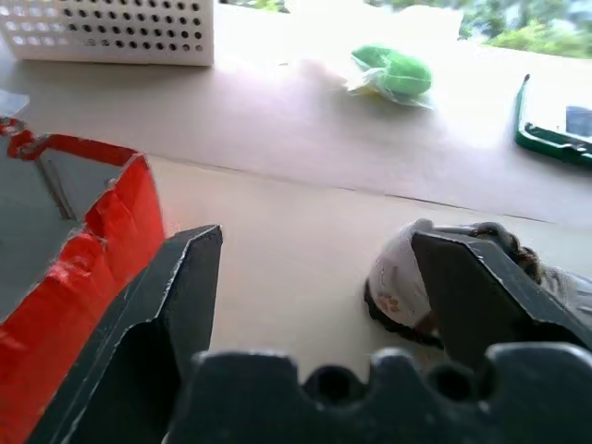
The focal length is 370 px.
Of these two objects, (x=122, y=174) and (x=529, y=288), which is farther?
(x=122, y=174)

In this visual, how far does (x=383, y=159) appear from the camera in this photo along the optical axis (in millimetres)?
331

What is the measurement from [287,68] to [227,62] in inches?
2.74

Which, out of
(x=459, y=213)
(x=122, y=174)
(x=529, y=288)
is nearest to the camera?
(x=529, y=288)

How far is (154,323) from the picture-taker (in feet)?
0.194

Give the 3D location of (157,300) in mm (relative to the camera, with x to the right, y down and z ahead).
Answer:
(-23, 14, 63)

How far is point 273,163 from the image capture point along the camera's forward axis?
0.308m

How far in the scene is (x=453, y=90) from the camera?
1.396ft

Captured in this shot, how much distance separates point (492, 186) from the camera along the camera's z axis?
32.1cm

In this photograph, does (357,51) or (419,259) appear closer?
(419,259)

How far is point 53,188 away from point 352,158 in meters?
0.228

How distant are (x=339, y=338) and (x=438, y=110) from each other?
0.975ft

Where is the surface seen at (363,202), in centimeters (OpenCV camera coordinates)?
(5.7, -1.5, 28.9)

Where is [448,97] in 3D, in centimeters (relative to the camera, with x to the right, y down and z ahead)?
(18.0, -14.2, 41.5)

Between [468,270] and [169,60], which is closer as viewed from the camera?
[468,270]

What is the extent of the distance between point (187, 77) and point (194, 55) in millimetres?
23

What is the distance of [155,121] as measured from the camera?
0.332 m

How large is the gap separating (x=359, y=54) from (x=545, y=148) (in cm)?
21.1

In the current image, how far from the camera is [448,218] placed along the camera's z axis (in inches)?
11.32

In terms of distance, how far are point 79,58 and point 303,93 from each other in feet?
0.774

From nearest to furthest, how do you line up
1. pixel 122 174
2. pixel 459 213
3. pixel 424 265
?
1. pixel 424 265
2. pixel 122 174
3. pixel 459 213

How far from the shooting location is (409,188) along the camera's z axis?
1.010ft

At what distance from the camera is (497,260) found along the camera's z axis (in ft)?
0.238
